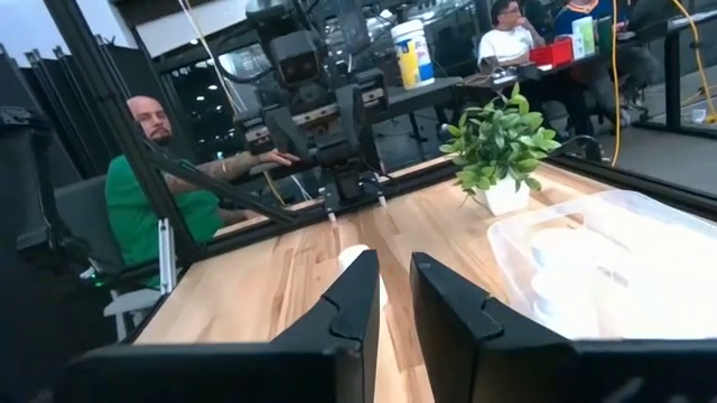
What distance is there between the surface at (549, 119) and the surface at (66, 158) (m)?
Looks like 3.58 meters.

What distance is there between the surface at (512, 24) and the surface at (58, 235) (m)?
Looks like 3.18 meters.

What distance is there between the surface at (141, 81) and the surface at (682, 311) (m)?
Looks like 3.37 meters.

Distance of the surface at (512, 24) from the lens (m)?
Around 2.88 meters.

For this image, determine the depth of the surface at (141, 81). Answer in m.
Roughly 2.79 meters from the viewpoint.

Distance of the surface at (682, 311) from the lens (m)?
Approximately 0.29 meters.

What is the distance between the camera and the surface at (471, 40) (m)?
About 3.53 meters.

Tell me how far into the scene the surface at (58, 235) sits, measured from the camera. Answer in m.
It's roughly 0.73 meters from the lens.

